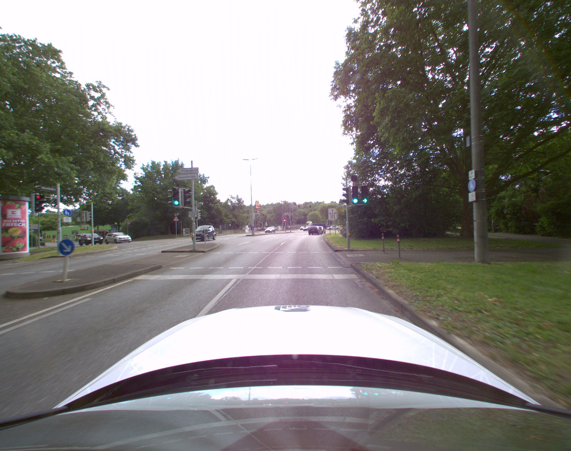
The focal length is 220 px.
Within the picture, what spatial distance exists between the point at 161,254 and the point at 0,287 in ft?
18.3

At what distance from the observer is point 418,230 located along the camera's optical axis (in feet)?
63.1

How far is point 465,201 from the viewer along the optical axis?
15111 millimetres

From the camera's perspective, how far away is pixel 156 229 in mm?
61678

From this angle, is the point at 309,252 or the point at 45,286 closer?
the point at 45,286

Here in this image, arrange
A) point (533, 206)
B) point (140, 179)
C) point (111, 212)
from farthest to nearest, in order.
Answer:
1. point (111, 212)
2. point (140, 179)
3. point (533, 206)

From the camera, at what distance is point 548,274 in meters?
5.05

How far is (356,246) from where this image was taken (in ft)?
42.9

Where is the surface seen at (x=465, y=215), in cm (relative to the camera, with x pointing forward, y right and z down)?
(1503, 1276, -70)

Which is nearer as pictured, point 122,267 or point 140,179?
point 122,267

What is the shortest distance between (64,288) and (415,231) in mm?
20877

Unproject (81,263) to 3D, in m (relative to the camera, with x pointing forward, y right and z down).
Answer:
(9.84, -9.09, 1.67)

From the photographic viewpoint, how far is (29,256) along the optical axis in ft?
50.8

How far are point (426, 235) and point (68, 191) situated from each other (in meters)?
35.8

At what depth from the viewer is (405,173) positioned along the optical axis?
1981 cm

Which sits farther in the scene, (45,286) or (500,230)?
(500,230)

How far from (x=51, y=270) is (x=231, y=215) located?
148 ft

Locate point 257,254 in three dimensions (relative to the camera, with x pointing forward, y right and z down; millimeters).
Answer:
(11330, -1455, 1471)

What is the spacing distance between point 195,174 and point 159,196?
30211 mm

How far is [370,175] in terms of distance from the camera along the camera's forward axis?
17.3 meters

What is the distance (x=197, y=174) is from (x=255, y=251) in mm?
5408

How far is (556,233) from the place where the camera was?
667 inches

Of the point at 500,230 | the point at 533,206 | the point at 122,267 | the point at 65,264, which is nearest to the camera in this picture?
the point at 122,267
